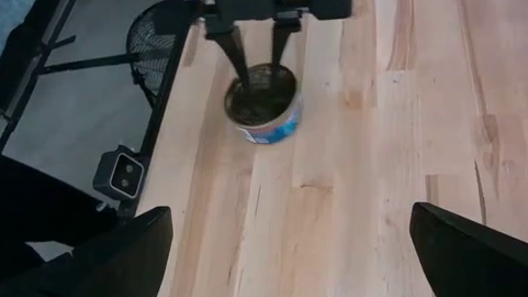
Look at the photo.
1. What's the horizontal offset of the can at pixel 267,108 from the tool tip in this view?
Left 0.9cm
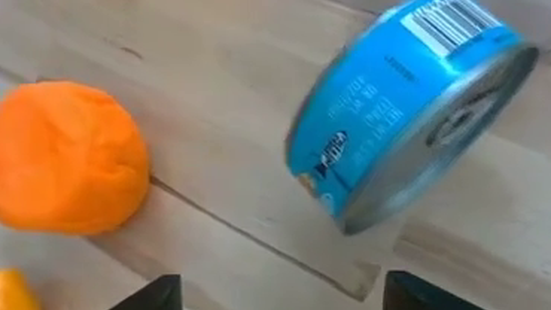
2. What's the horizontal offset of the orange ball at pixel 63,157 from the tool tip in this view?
Left 8.6cm
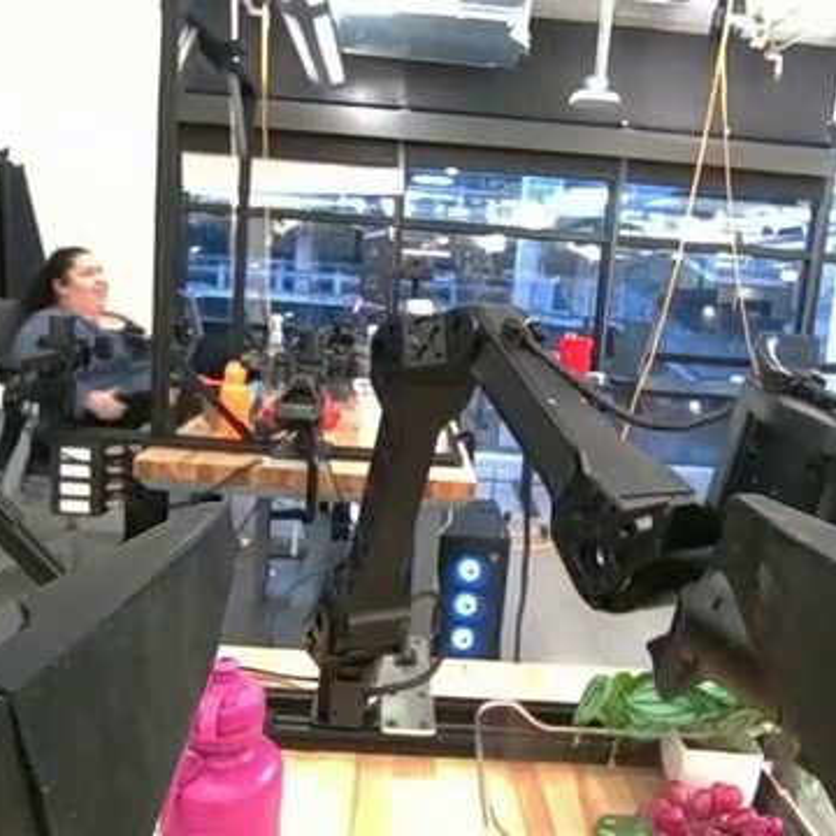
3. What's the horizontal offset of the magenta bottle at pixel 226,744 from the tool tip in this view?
Left 12.4cm
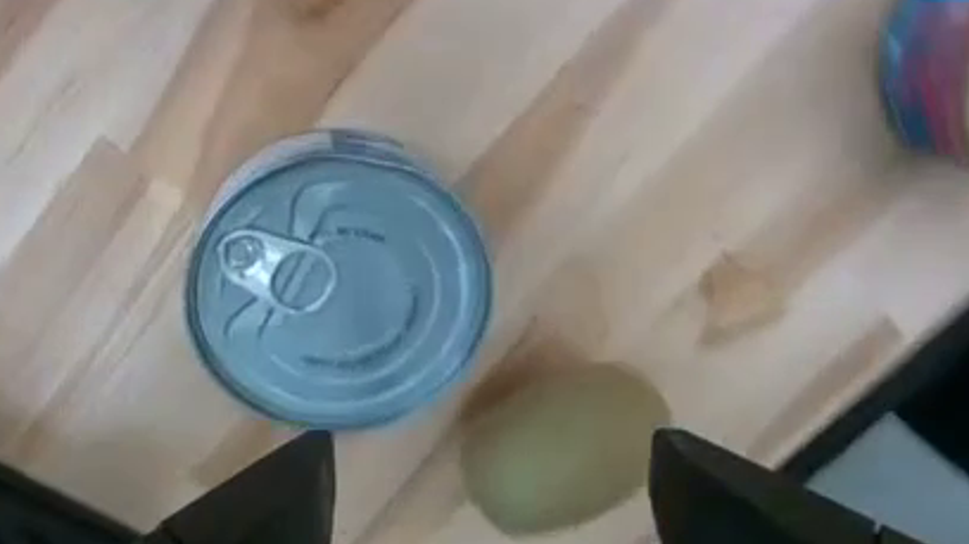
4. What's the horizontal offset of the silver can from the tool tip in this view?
Left 3.5cm
